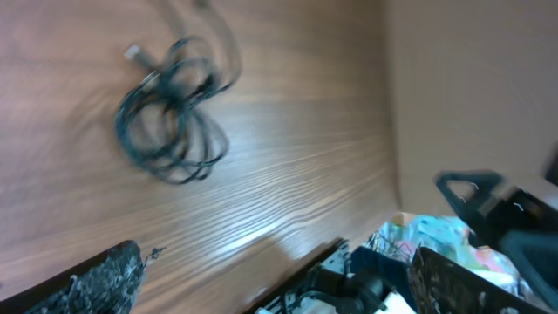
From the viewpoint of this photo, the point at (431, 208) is 92.6 cm away.
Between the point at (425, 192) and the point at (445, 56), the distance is 42.5 cm.
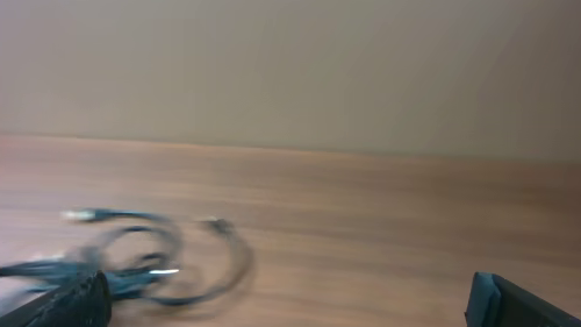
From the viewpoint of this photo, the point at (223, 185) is 53.7 cm away.
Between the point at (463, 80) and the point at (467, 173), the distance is 14.0 cm.
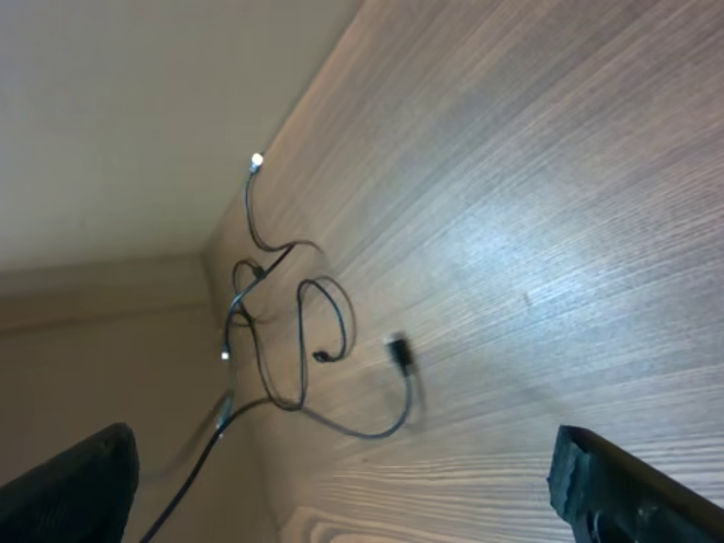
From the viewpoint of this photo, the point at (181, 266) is 103.4 cm away.
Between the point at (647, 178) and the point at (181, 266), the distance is 90.6 cm.
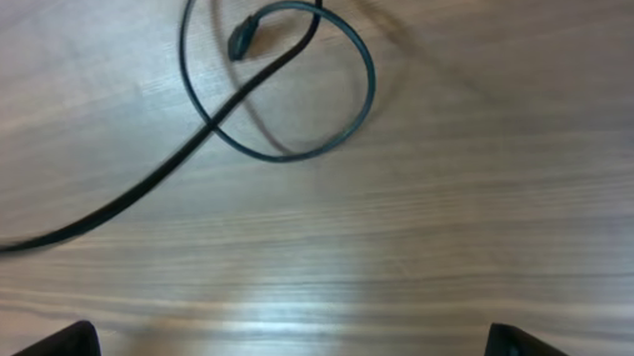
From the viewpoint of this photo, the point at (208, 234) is 40.1 cm away.
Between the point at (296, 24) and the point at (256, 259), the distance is 21.5 cm.
